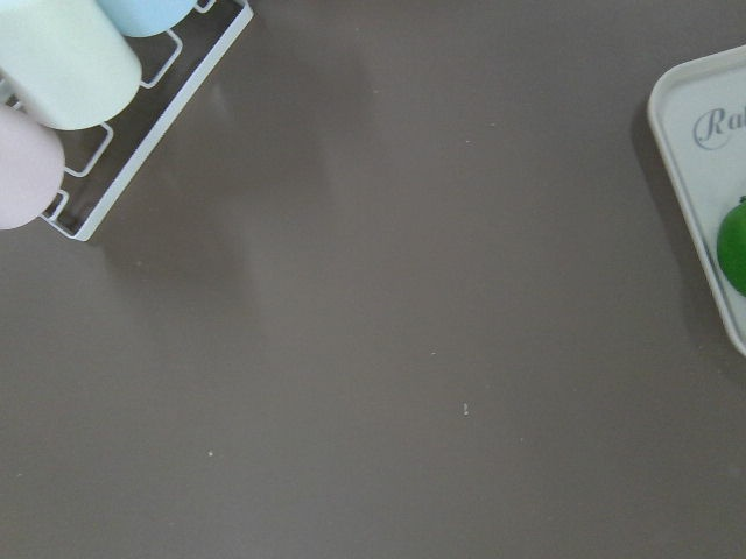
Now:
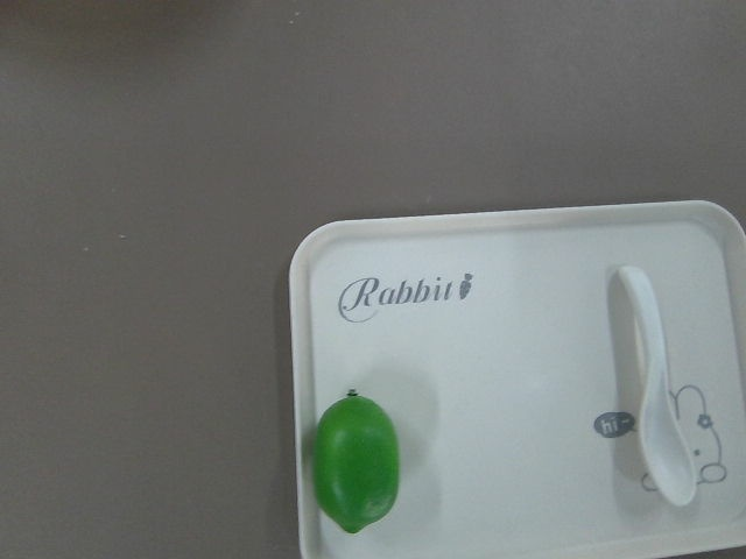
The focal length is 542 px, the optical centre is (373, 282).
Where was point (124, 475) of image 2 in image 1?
[602, 295]
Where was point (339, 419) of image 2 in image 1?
out of view
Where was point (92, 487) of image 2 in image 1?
[579, 309]
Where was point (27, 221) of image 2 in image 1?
[468, 115]
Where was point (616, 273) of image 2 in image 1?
out of view
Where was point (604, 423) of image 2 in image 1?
out of view
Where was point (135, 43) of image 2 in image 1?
out of view
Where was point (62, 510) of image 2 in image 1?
[560, 331]
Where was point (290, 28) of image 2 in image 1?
out of view
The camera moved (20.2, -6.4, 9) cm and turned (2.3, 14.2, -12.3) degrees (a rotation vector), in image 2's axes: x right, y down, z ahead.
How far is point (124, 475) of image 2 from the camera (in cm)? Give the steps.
Same point in image 1: (602, 295)
Lens distortion: small
Corrected for the turn = (602, 295) rotated by (-2.3, -14.2, 12.3) degrees = (448, 347)
Parallax in x = 448 - 124 = 324 px
Pixels from centre = 448 - 373 = 75 px
Depth = (focal length · move right - pixels from centre · move ahead) / parallax = (542 · 20.2 - 75 · 9) / 324 = (10948.4 - 675) / 324 = 10273.4 / 324 = 31.7 cm
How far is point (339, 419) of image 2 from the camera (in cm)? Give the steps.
Same point in image 1: out of view, so can't triangulate
Depth by eye ≈ 29.9 cm
